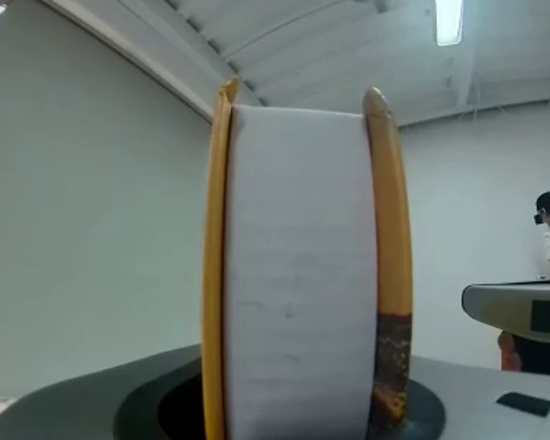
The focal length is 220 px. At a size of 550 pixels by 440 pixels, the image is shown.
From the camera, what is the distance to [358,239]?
0.255 ft

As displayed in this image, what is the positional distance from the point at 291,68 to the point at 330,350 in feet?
7.009

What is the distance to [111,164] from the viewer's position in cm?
103.6

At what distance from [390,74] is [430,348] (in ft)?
8.057

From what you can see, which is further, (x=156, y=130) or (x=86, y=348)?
(x=156, y=130)

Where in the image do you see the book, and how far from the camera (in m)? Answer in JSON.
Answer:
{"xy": [300, 275], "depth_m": 0.074}

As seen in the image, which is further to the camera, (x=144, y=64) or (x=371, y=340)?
(x=144, y=64)

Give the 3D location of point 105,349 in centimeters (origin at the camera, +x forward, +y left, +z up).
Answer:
(81.1, 81.0, -60.9)

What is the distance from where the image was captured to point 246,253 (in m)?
0.075

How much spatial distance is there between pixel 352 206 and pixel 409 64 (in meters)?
2.313

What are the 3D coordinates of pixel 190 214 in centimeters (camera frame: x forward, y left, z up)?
(150.0, 59.2, 4.3)

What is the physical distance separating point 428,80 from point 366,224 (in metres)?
2.512

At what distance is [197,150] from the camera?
1.660 meters

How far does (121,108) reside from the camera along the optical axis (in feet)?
3.636

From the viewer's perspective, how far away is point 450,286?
1.576 m

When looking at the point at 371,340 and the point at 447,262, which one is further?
the point at 447,262

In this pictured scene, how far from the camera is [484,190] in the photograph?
160.3 centimetres

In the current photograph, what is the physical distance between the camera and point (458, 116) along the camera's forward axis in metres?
1.842
